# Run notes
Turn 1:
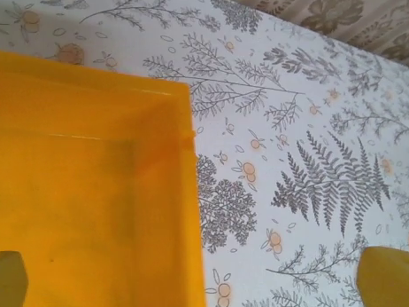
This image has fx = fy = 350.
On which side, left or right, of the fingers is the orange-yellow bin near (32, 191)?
Easy: left.
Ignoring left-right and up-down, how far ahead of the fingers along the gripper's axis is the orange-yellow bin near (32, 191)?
10.4 centimetres more.
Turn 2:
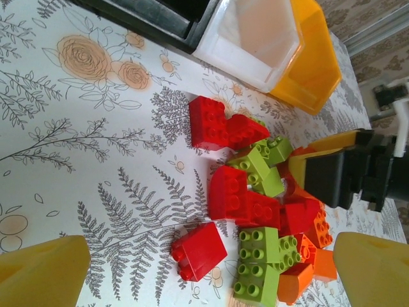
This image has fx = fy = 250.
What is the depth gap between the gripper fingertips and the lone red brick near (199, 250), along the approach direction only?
7.3 centimetres.
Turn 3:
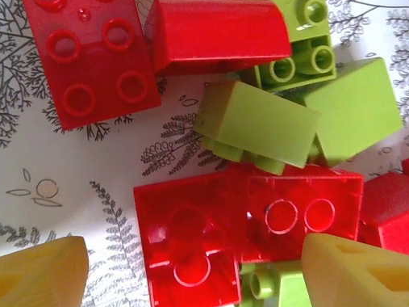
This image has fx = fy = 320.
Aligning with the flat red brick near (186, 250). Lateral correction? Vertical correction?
The move is 0.3 centimetres to the left and 1.0 centimetres down.
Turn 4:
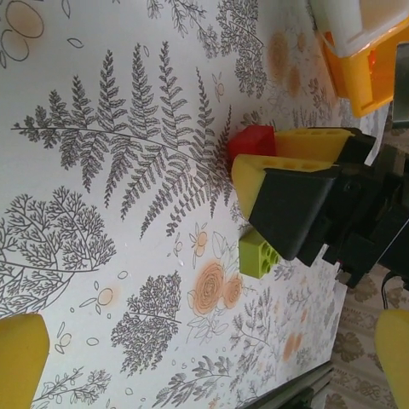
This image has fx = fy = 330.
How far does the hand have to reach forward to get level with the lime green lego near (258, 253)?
15.2 centimetres ahead.
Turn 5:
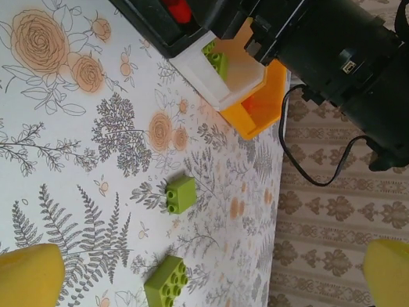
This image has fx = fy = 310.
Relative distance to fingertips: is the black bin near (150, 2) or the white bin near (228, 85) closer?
The answer is the black bin.
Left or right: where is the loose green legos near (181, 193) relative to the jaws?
Looks like left.
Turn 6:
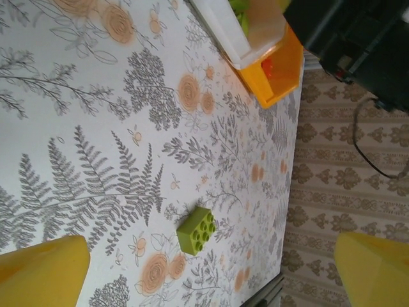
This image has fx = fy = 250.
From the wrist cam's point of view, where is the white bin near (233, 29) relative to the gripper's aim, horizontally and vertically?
2.7 centimetres to the right and 7.6 centimetres up.
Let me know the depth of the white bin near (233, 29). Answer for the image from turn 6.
It's roughly 27.0 centimetres from the lens.
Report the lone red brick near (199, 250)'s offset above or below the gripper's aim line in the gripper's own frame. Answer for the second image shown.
Move 8.2 centimetres down.
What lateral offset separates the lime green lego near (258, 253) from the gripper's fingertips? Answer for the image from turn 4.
For the lime green lego near (258, 253): 4.0 centimetres to the right.
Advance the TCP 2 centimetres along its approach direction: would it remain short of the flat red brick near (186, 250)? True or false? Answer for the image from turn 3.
false
